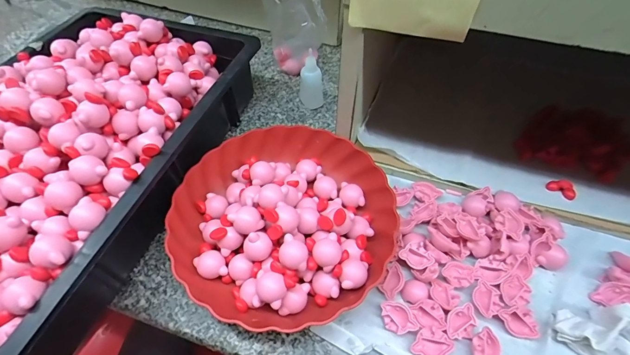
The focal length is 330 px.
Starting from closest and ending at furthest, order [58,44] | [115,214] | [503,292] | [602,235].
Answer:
[115,214]
[503,292]
[602,235]
[58,44]

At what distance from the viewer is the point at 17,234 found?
290mm

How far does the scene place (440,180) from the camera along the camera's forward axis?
1.386 ft

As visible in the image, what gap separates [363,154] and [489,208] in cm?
16.3

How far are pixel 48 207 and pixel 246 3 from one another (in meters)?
0.504

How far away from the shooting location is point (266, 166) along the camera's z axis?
1.321ft

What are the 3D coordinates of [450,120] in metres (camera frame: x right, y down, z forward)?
(0.190, -0.080, 0.467)

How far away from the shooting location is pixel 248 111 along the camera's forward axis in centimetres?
52.4

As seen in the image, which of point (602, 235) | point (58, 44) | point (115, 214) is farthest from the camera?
point (58, 44)

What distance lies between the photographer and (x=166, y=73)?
15.83 inches

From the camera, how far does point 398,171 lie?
438 millimetres

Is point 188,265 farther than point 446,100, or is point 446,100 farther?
point 446,100

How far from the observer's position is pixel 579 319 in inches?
12.63

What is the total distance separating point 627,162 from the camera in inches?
17.71

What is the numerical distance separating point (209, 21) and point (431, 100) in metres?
0.496

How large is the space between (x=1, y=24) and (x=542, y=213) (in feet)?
3.398

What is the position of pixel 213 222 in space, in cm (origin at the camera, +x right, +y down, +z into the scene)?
(-11.6, 5.1, 37.8)

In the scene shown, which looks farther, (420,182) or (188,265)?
(420,182)

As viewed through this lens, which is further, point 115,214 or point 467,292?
point 467,292

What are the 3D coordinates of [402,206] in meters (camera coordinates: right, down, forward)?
(0.108, 0.036, 0.411)

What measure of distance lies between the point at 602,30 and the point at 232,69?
0.364 metres

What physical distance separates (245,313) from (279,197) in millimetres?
119

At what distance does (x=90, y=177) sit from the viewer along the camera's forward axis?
0.318m
